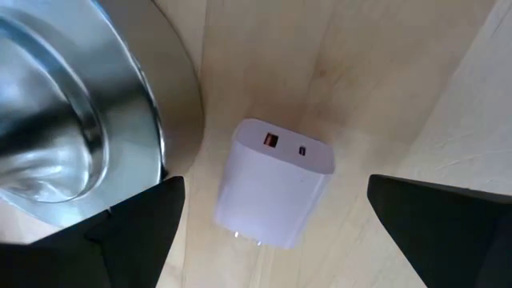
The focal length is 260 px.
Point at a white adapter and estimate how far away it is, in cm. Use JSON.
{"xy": [280, 165], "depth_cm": 9.5}
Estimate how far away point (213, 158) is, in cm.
13.4
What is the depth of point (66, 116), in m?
0.09
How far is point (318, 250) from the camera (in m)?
0.15
